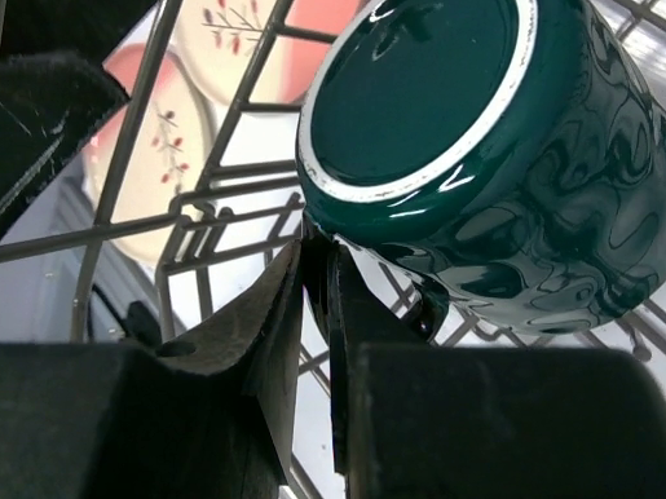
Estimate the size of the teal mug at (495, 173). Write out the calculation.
Actual size ≈ 11.3 cm
Edge pixels: (370, 3), (605, 323)
Size in the image = √((605 - 370)² + (323 - 3)²) = 397 px
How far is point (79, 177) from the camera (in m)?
0.599
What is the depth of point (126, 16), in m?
0.167
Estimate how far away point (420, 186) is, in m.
0.106
